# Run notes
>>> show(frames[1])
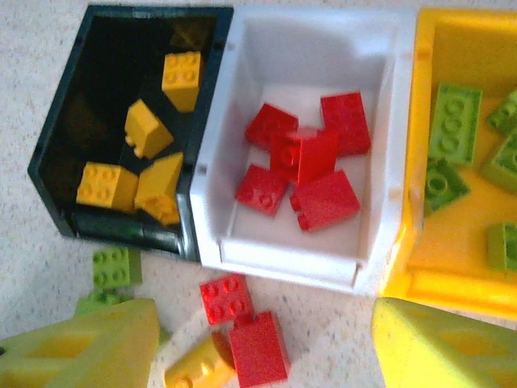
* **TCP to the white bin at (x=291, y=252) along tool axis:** 0.100 m
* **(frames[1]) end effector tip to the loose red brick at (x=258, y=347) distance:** 0.130 m
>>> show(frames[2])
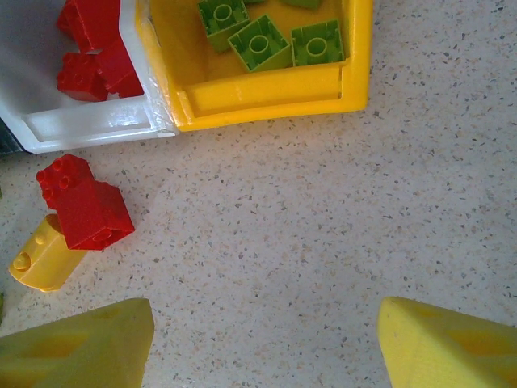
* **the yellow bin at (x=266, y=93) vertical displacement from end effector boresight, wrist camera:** up by 0.045 m
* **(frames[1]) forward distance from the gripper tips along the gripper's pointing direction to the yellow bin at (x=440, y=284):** 0.077 m
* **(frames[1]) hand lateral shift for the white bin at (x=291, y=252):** right by 0.019 m
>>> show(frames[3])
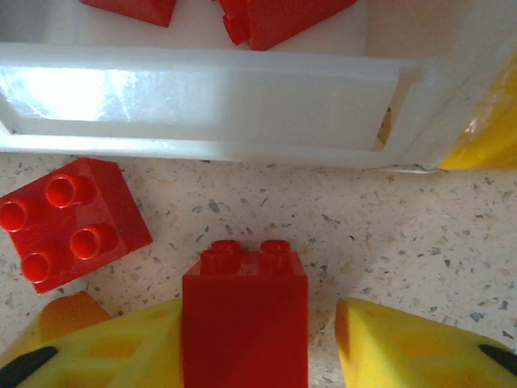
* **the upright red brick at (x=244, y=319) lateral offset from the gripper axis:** left by 0.005 m
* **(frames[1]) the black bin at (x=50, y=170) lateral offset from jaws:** left by 0.151 m
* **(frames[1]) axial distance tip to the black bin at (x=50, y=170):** 0.139 m
